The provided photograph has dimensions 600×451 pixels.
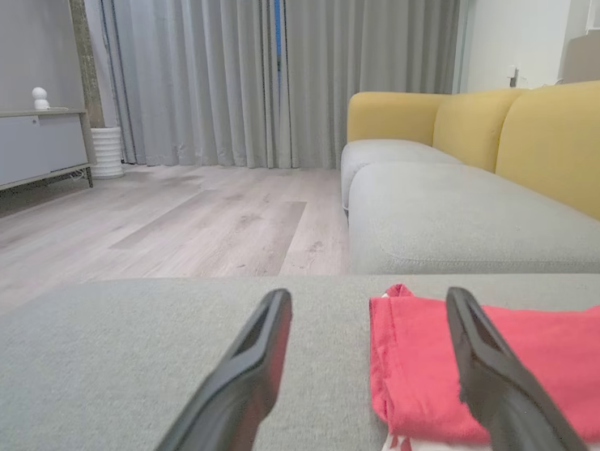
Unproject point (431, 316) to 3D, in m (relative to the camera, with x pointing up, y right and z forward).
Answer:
(-0.069, 0.100, 0.287)

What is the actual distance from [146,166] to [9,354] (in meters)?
3.71

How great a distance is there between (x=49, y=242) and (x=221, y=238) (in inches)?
27.07

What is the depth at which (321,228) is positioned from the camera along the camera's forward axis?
191.7cm

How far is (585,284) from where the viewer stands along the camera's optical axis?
414 mm

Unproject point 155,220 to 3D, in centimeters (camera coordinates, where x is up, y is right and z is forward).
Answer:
(1.9, -69.4, 209.1)

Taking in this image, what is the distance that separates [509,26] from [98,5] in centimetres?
313.6

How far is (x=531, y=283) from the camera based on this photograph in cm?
42.4

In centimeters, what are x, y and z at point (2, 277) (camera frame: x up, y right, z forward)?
(-17.8, -99.0, 146.1)

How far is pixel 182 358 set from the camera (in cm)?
31.7

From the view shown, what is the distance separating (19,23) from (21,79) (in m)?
0.33

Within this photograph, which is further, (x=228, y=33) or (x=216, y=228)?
(x=228, y=33)

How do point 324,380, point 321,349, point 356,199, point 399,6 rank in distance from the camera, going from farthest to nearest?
point 399,6 → point 356,199 → point 321,349 → point 324,380

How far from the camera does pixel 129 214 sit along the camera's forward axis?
221.8cm

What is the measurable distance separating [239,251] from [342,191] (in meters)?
0.66

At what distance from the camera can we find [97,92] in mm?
3162

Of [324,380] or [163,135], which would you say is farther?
[163,135]

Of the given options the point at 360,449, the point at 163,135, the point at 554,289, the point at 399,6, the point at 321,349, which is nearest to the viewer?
the point at 360,449

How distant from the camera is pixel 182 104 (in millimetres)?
3747

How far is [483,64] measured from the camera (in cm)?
263.2

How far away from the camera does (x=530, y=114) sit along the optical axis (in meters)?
1.30

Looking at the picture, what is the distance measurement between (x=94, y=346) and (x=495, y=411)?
0.35m
